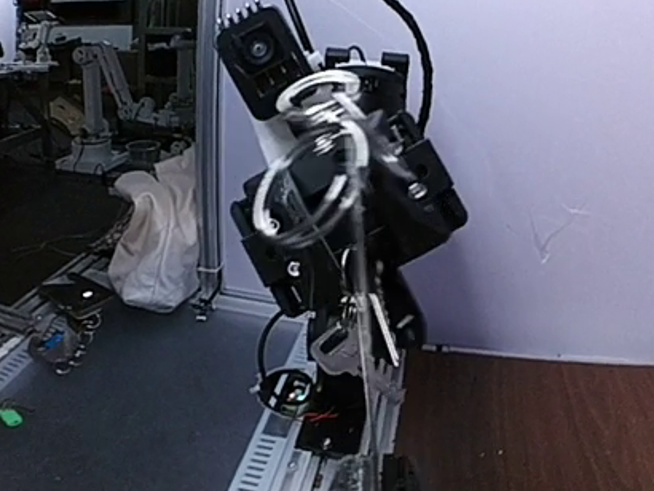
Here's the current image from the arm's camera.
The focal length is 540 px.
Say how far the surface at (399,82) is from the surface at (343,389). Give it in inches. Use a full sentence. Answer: The actual distance between the surface at (399,82) and the surface at (343,389) is close to 15.9 inches.
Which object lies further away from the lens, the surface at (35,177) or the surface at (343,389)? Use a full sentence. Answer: Depth comparison of the surface at (35,177) and the surface at (343,389): the farther is the surface at (35,177).
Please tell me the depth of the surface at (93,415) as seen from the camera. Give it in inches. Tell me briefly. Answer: The depth of the surface at (93,415) is 23.2 inches.
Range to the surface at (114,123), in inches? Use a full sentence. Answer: The z-distance from the camera to the surface at (114,123) is 51.2 inches.
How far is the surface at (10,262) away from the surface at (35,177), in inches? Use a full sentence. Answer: A straight line from the surface at (10,262) to the surface at (35,177) would be 52.5 inches long.
